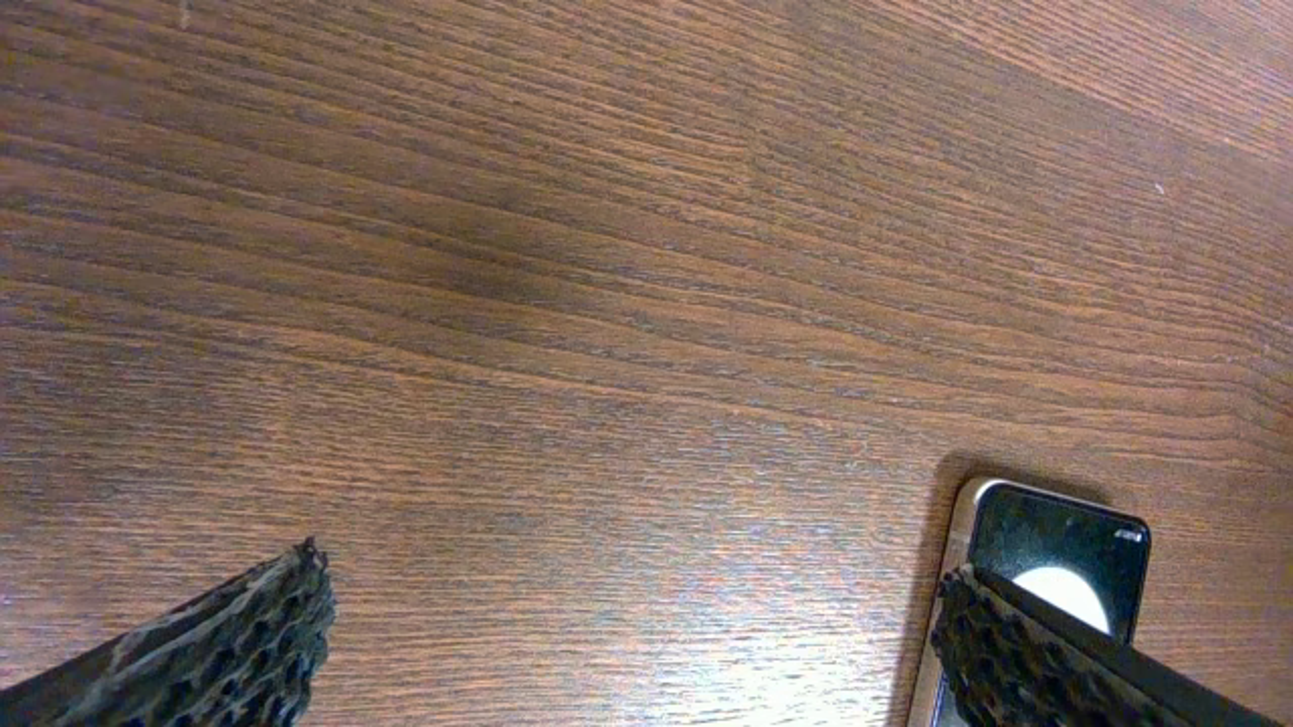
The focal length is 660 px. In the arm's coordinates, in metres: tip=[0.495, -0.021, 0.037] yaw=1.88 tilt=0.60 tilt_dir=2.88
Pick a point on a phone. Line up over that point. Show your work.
Phone: pixel (1053, 542)
Spot straight below the gripper: (567, 532)
Offset right in the image ~ 0.135 m
Offset up in the image ~ -0.011 m
Image right, in the arm's axes = (cos(yaw), sin(yaw)) = (cos(1.88), sin(1.88)) = (-0.304, 0.953)
Image up, in the arm's axes = (-sin(yaw), cos(yaw)) = (-0.953, -0.304)
Move = offset right * image right + offset up * image up = 0.135 * (-0.304, 0.953) + (-0.011) * (-0.953, -0.304) = (-0.031, 0.132) m
New position = tip + move = (0.495, -0.021) + (-0.031, 0.132) = (0.464, 0.111) m
Distance to move = sqrt((-0.031)**2 + 0.132**2) = 0.136 m
Lined up before moving (within 0.02 m)? 0.136 >= 0.02, so no
